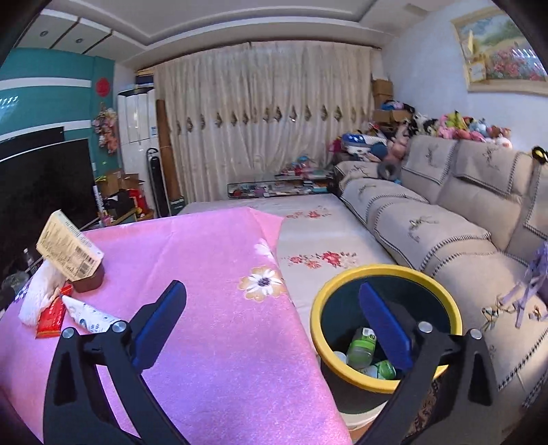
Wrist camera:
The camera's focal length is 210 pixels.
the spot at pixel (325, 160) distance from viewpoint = 265 cm
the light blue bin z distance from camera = no light blue bin visible
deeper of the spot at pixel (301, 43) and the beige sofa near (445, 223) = the spot at pixel (301, 43)
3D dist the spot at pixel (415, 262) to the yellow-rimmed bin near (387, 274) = 67 cm
